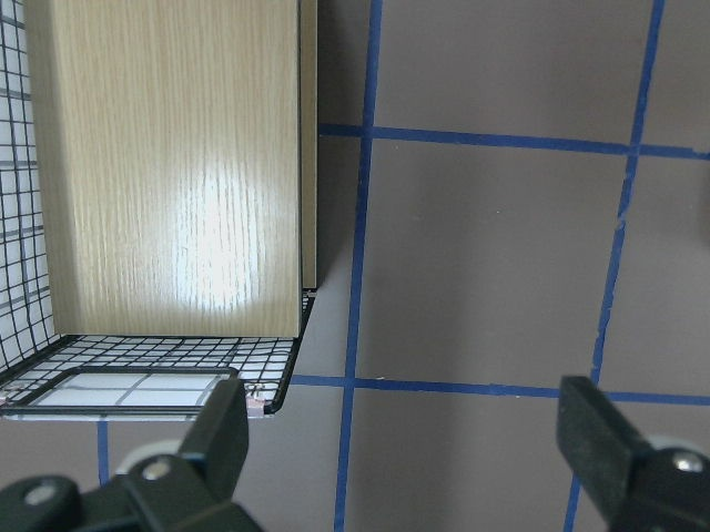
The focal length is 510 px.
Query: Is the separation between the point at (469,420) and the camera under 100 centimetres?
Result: yep
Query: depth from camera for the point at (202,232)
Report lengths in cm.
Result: 39.4
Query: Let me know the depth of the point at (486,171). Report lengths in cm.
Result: 46.9
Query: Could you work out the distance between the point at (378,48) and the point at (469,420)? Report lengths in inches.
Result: 14.0
